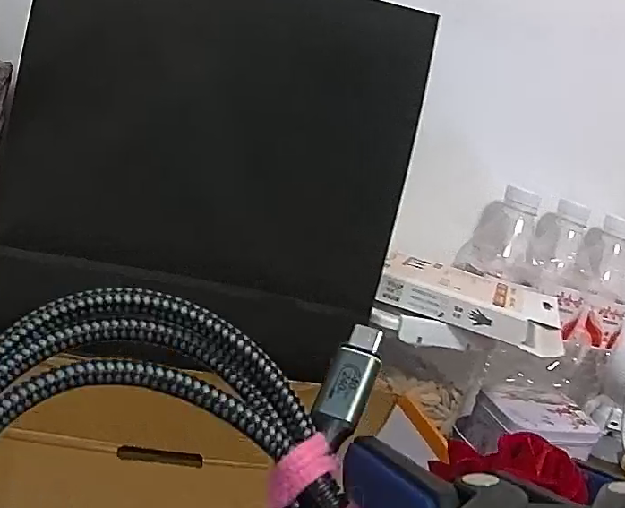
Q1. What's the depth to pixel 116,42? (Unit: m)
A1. I'd estimate 0.37 meters.

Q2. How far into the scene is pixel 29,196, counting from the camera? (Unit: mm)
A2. Maybe 377 millimeters.

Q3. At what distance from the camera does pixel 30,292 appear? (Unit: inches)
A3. 15 inches or so.

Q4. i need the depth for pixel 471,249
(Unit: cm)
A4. The camera is 58 centimeters from pixel 471,249.

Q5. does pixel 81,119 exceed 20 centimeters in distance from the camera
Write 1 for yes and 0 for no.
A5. 1

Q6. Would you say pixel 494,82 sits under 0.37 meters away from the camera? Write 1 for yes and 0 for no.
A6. 0

